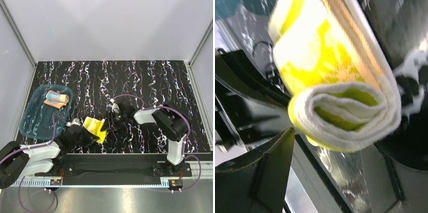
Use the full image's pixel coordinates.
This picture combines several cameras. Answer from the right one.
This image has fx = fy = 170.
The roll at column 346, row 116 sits 53mm from the gripper's fingertips.
